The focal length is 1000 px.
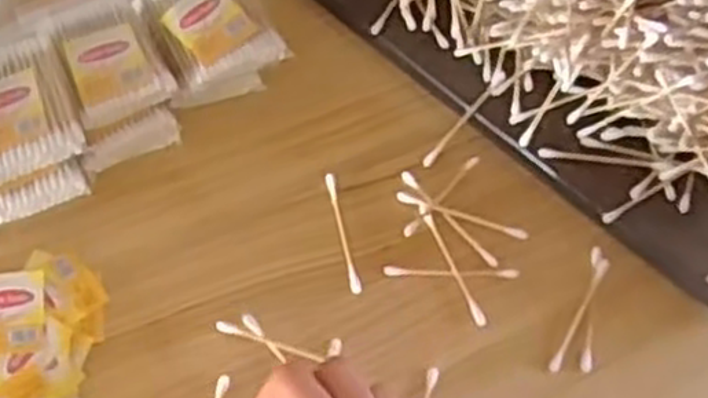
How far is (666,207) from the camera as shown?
0.575 metres

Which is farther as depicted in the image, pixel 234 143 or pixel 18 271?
pixel 234 143

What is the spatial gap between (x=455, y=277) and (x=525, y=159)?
8.1cm

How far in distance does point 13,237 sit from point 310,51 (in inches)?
8.11

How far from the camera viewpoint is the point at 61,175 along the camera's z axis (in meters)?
0.505

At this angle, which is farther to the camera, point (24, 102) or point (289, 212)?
point (289, 212)

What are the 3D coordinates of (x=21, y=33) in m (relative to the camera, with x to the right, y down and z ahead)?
(-0.183, -0.090, 0.528)

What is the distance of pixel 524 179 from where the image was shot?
1.888 feet

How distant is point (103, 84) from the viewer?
1.713 feet

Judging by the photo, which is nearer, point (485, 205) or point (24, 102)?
point (24, 102)

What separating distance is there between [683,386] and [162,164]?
293 mm

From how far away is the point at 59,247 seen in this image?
52.6cm

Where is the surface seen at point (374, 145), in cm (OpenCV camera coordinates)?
(1.1, -3.1, 57.6)

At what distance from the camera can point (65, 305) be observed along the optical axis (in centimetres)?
50.9

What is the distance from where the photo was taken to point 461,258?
55.4 cm

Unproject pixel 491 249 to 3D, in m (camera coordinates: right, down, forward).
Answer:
(0.072, 0.026, 0.558)

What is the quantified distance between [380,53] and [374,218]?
10.8 centimetres

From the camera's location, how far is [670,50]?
55.8cm

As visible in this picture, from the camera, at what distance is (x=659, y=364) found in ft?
1.781

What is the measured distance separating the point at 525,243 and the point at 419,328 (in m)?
0.078

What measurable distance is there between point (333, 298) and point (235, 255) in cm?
5.6
